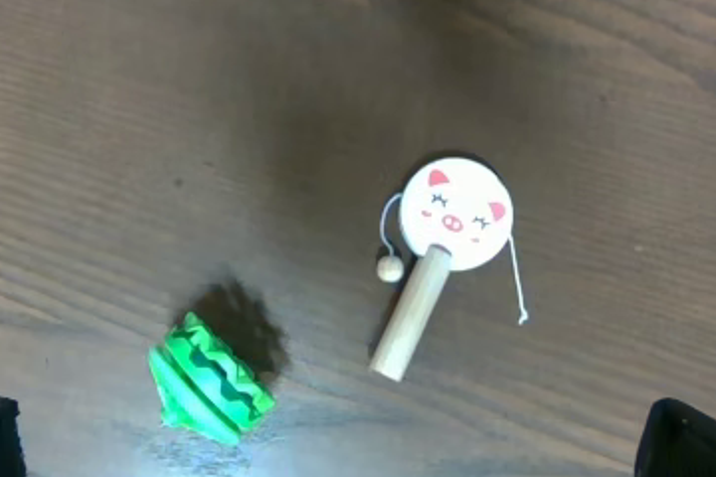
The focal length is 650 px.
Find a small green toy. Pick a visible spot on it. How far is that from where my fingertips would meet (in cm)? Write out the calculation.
Where the fingertips would meet: pixel (314, 434), depth ≈ 9.5 cm
Small green toy: pixel (217, 402), depth ≈ 23.9 cm
Forward = object depth - fingertip depth = 23.9 - 9.5 = 14.4 cm
Right of the fingertips ≈ -3.7 cm
Down from the fingertips ≈ 3.9 cm
Total distance = sqrt(forward^2 + right^2 + down^2) = sqrt(14.4^2 + (-3.7)^2 + 3.9^2) = 15.4 cm
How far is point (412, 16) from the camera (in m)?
0.310
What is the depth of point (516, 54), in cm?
30.8
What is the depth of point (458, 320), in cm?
29.1
